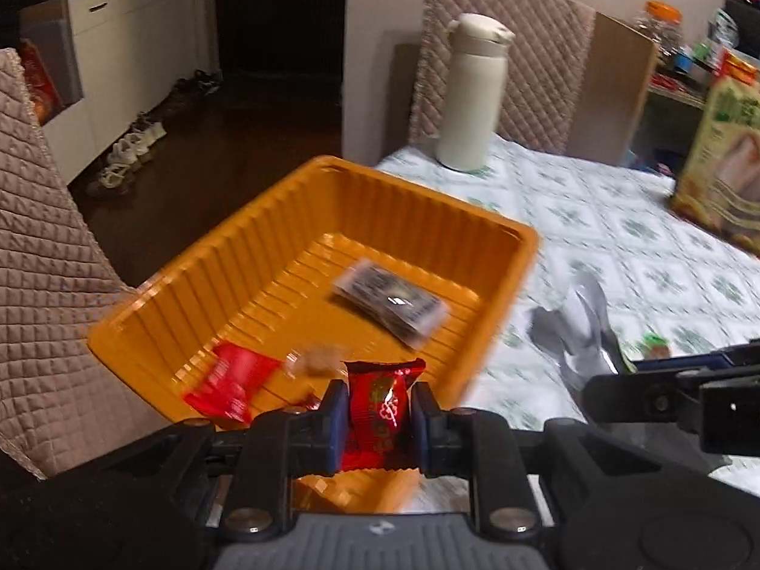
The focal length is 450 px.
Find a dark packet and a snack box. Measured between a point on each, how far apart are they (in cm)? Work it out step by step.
Dark packet: at (390, 301), depth ≈ 33.5 cm
Snack box: at (750, 177), depth ≈ 41.0 cm
Offset in the image plane ≈ 47.5 cm
Depth offset = 41.0 − 33.5 = 7.5 cm
Distance = √(offset in the image plane² + depth offset²) = √(47.5² + 7.5²) = 48.1 cm
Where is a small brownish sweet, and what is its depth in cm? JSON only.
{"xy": [318, 361], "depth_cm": 30.3}
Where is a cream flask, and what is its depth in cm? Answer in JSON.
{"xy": [472, 92], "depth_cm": 46.4}
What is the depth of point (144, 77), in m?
2.013
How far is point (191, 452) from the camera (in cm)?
7.9
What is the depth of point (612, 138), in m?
1.007
